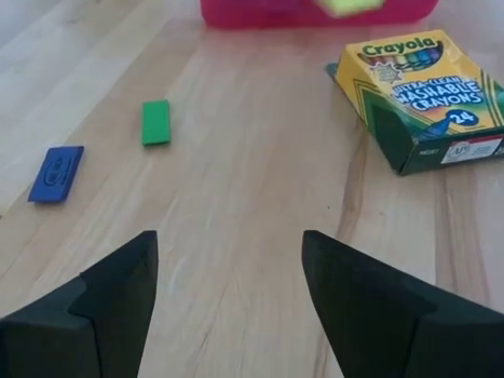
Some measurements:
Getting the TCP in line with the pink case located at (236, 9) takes 2.1 centimeters to the right and 9.8 centimeters up.
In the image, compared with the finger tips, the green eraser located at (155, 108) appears higher.
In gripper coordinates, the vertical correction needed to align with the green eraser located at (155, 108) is 2.2 centimeters up.
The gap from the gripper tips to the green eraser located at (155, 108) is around 16.7 centimeters.
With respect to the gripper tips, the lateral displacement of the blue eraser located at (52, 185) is 10.0 centimeters to the left.
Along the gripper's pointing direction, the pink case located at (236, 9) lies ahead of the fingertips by 24.6 centimeters.
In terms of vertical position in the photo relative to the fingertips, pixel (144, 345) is further down.
